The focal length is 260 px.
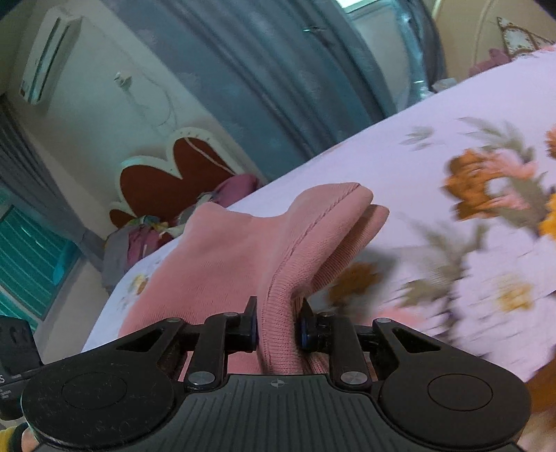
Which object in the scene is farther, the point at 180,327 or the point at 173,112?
the point at 173,112

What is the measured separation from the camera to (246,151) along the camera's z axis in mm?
1360

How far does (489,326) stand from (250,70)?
1.274 m

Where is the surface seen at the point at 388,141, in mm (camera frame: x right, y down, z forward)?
(177, -158, 368)

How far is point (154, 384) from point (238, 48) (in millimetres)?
1298

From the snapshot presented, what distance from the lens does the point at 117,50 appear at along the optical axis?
1009 millimetres

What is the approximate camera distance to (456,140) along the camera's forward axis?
0.275 metres

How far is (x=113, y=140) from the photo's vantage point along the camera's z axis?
1487 millimetres

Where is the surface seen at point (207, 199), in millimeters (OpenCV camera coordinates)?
(-425, -247, 1520)

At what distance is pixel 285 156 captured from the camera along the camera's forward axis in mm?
1335

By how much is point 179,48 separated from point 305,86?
0.666 m

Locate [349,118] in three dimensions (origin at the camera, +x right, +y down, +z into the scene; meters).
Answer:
(0.347, -0.597, 1.137)

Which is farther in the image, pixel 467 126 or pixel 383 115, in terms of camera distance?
pixel 383 115

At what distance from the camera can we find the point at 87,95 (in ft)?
4.035

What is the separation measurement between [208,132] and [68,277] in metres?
1.709

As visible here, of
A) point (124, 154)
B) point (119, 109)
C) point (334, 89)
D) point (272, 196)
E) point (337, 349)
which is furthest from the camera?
point (124, 154)

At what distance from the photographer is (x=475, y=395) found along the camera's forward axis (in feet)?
0.132

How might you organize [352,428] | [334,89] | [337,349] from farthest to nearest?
[334,89] → [337,349] → [352,428]

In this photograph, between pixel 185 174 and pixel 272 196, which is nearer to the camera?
pixel 272 196

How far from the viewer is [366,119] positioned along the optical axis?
3.574 feet

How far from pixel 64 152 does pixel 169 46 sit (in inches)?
59.69

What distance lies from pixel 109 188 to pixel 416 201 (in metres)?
2.243

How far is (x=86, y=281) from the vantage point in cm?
179.0
